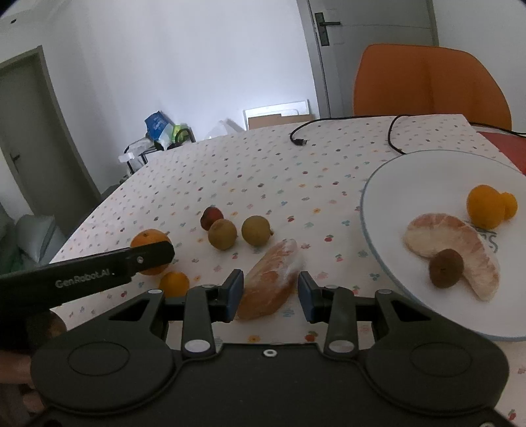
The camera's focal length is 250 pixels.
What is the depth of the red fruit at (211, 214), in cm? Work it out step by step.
Actual size ≈ 2.4 cm
Endpoints: (201, 224), (219, 209)
Size in the image = √((219 - 201)² + (224 - 209)²) = 23 px
Distance from the camera = focal length × actual size / size in the image = 250 × 2.4 / 23 = 26.1 cm
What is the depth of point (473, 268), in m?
0.12
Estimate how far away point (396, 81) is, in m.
0.50
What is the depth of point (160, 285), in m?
0.18
